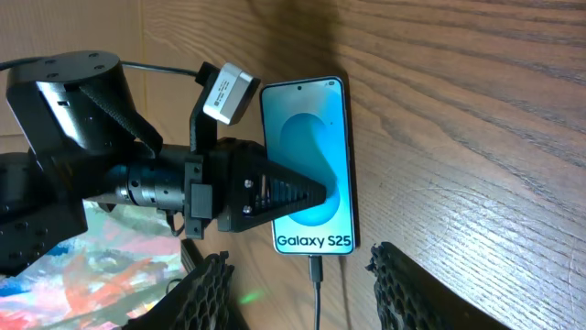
the phone at pixel (307, 165) left/right from fingers - 0.013 metres right
the phone at pixel (307, 165) depth from viewpoint - 0.244 metres
